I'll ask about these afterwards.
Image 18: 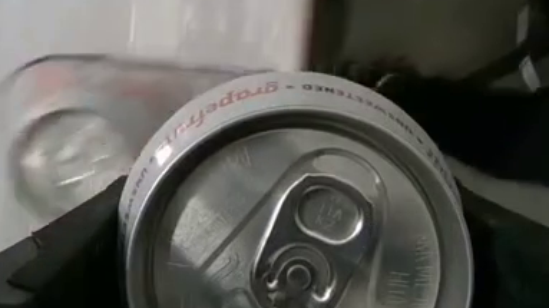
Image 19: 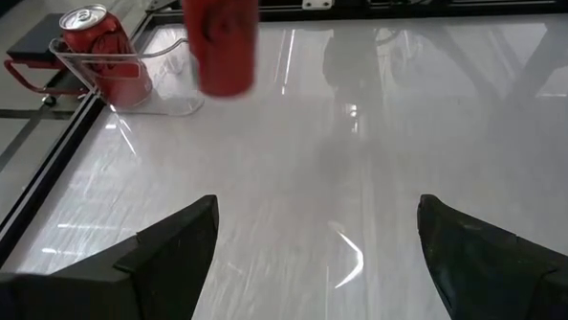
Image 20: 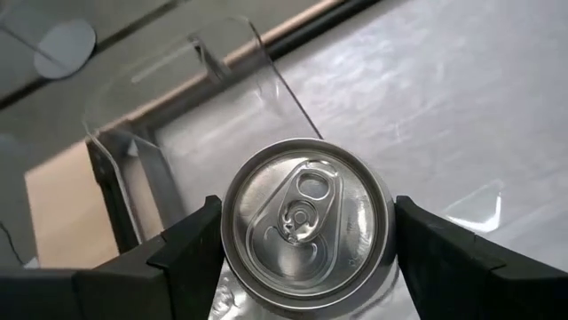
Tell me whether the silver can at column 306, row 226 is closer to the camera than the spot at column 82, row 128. yep
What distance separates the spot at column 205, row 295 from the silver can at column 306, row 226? Between the spot at column 205, row 295 and the silver can at column 306, row 226, the distance is 3.7cm.
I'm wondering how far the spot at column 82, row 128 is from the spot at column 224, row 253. distance from the spot at column 224, row 253 to the spot at column 82, row 128 is roughly 183.1cm
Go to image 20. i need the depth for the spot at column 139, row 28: The camera's distance to the spot at column 139, row 28 comes out to 169.0cm.
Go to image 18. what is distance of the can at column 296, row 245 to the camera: Relative to the camera, the can at column 296, row 245 sits at a depth of 8.3cm.
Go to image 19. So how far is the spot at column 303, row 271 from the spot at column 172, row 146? The estimated distance from the spot at column 172, row 146 to the spot at column 303, row 271 is 23.5cm.
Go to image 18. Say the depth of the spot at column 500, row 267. Along the camera's viewing axis, the spot at column 500, row 267 is 8.1cm out.
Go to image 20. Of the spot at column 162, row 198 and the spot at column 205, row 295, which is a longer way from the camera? Of the spot at column 162, row 198 and the spot at column 205, row 295, the one farther from the camera is the spot at column 162, row 198.
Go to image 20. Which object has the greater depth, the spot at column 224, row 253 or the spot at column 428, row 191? Of the spot at column 224, row 253 and the spot at column 428, row 191, the one with the larger depth is the spot at column 428, row 191.
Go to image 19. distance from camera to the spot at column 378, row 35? Relative to the camera, the spot at column 378, row 35 sits at a depth of 51.6cm.
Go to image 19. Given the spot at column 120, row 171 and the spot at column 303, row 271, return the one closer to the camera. Looking at the spot at column 120, row 171 and the spot at column 303, row 271, what sits nearer the lens is the spot at column 303, row 271.
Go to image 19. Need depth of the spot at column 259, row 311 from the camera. The camera sees the spot at column 259, row 311 at a depth of 27.8cm.
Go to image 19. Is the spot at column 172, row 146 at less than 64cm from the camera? yep
